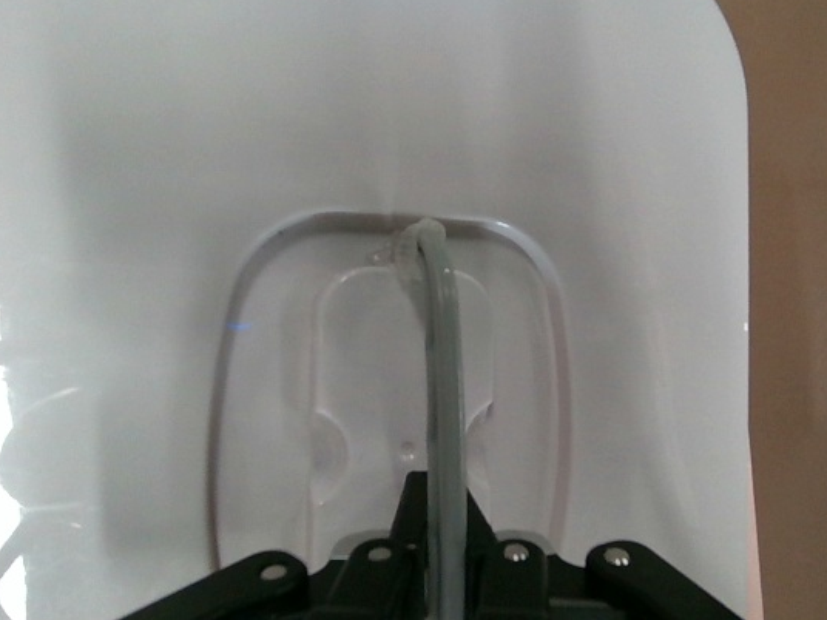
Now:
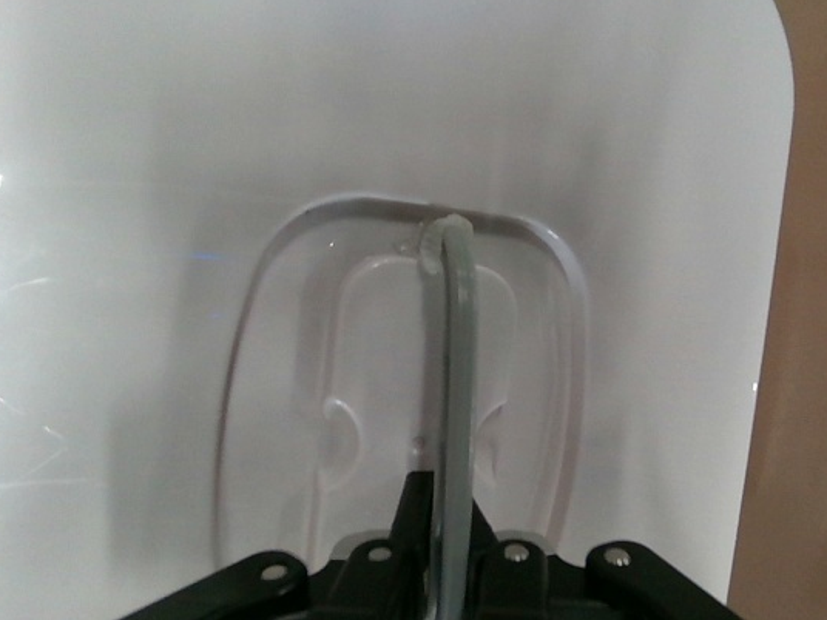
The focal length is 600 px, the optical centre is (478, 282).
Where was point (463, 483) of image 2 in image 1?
moved
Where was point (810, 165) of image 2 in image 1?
[779, 92]
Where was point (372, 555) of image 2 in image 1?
on the gripper
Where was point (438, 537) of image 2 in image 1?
on the gripper
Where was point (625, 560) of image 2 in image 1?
on the gripper
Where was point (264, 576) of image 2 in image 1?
on the gripper
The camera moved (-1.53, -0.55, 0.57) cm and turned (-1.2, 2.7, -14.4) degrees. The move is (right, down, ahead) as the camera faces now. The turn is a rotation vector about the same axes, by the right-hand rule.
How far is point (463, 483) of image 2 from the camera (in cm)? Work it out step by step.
Match in image 1: it moved, so can't triangulate
Depth ≈ 13.4 cm
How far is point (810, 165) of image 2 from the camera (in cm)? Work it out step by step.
Match in image 1: (779, 92)
Lens distortion: small
Without the rotation = (779, 92) rotated by (1.2, -2.7, 14.4) degrees = (784, 159)
Shift in x = 784 − 810 = -26 px
Pixels from centre = 784 − 478 = 306 px
Depth = (focal length × move right − pixels from centre × move ahead) ÷ shift = (600 × (-1.53) − 306 × 0.57) ÷ (-26) = (-918 − 174.42) ÷ (-26) = -1092.42 ÷ (-26) = 42.0 cm
